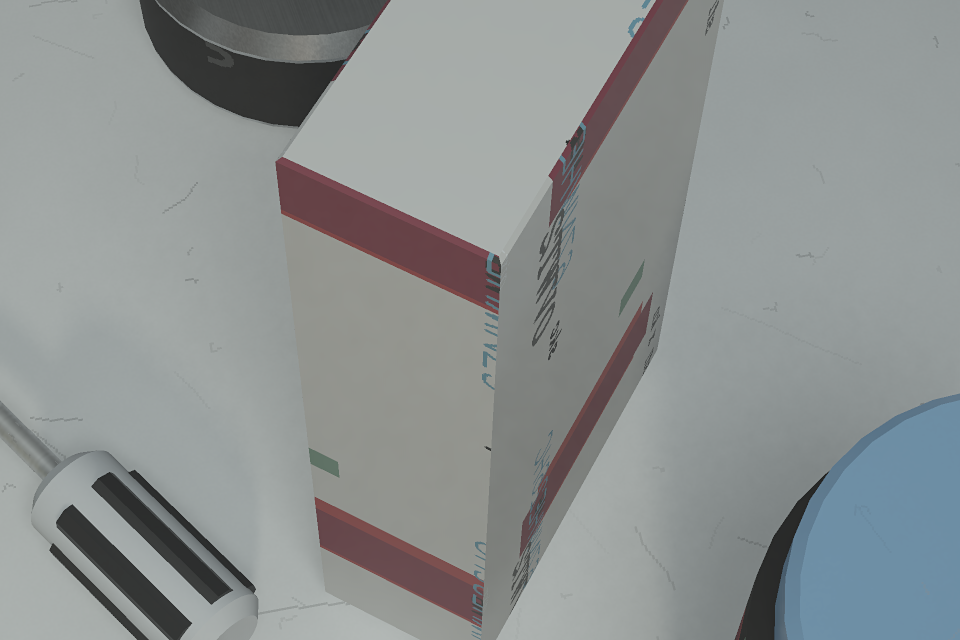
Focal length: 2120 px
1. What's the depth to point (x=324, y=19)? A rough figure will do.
48cm
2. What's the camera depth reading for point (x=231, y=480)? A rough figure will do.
46cm
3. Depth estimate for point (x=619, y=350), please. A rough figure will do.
43cm
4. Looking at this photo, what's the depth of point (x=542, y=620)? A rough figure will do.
44cm
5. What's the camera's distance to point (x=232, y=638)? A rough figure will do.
43cm
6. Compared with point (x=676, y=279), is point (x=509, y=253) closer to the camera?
yes
